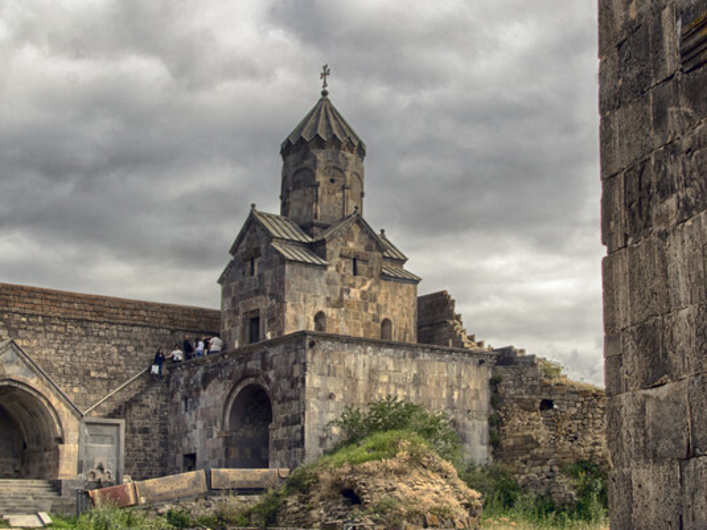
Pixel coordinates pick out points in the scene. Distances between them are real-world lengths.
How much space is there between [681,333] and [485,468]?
65.1ft

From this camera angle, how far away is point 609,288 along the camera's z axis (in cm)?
758

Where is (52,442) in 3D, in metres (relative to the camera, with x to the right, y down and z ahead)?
(-7.40, 4.35, 26.84)

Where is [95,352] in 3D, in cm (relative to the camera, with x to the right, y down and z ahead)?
(-719, 244, 3051)

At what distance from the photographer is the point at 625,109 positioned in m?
7.63

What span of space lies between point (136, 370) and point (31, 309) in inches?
131

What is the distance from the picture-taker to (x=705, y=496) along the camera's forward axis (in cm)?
645

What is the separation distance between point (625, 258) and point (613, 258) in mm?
133

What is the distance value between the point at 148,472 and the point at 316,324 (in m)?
6.16

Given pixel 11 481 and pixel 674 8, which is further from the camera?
pixel 11 481

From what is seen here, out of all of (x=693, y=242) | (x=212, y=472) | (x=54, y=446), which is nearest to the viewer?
(x=693, y=242)

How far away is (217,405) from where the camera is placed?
27.0 meters

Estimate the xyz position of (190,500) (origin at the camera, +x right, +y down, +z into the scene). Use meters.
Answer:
(-3.14, 4.54, 21.04)

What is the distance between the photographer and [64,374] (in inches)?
1177

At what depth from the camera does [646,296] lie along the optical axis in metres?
7.20

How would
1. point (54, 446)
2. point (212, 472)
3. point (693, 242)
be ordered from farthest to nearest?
1. point (54, 446)
2. point (212, 472)
3. point (693, 242)

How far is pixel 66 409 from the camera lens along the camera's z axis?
88.3 feet

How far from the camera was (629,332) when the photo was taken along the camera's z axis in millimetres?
7318

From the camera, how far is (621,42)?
306 inches

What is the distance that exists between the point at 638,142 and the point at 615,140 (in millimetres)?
265

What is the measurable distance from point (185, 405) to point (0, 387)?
479cm

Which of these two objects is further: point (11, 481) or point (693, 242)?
point (11, 481)

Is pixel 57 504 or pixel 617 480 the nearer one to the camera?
pixel 617 480
